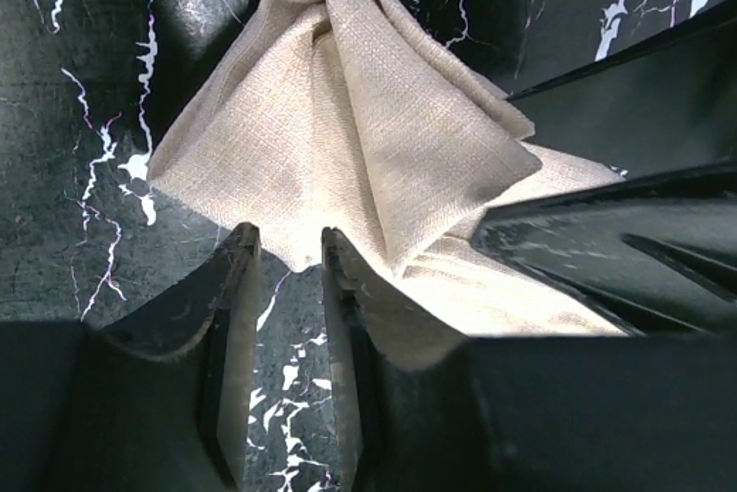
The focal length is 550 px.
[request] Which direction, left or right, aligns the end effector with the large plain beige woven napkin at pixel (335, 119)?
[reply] right
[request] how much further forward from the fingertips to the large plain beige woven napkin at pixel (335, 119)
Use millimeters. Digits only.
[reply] 43
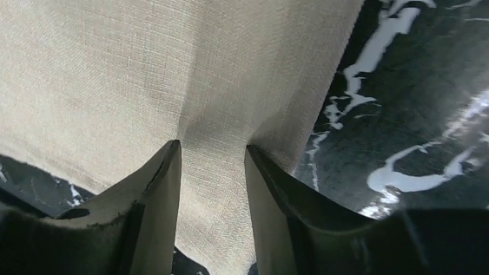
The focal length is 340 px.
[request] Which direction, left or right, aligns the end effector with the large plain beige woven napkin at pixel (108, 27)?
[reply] left
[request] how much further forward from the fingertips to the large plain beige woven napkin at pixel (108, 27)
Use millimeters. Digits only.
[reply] 38
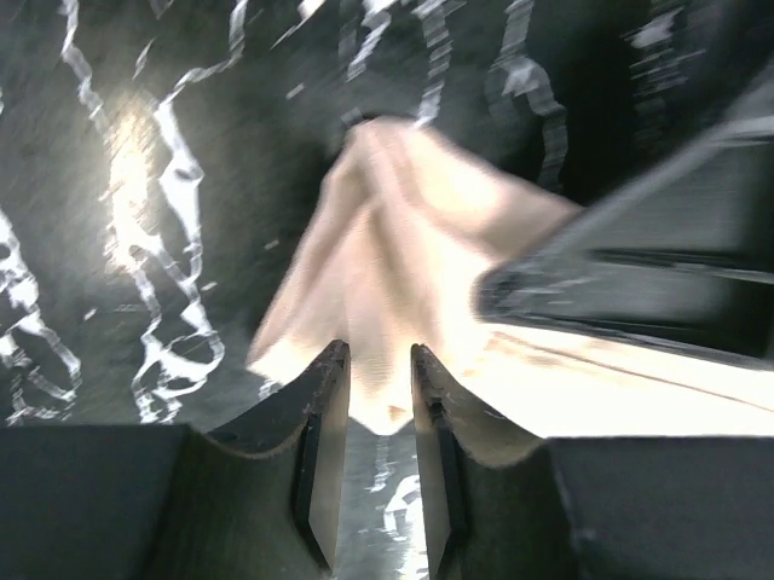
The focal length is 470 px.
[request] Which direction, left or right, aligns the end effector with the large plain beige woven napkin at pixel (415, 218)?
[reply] right
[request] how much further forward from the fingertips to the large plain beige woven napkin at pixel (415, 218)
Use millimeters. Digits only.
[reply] 38
